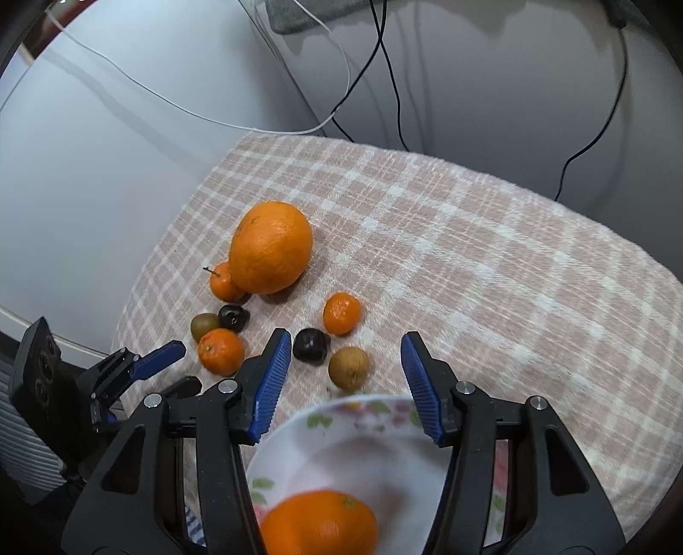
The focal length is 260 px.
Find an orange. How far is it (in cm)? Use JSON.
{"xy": [271, 245], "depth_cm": 17.1}
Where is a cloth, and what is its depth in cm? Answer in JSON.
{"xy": [520, 291], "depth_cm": 14.7}
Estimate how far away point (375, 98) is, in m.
0.36
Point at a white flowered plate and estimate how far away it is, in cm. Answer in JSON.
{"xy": [366, 448], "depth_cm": 12.9}
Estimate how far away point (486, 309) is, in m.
0.15
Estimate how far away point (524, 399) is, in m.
0.12
